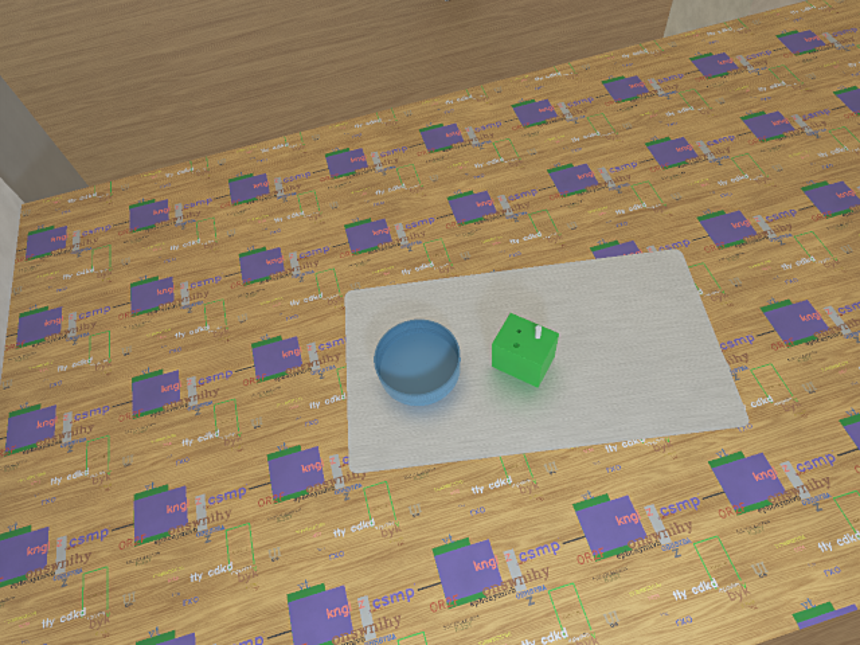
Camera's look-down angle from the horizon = 58 deg
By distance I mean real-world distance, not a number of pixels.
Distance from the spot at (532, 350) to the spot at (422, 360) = 181mm
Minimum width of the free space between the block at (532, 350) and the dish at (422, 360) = 47mm
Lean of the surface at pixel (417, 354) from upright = 90 deg
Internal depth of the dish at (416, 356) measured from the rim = 36mm
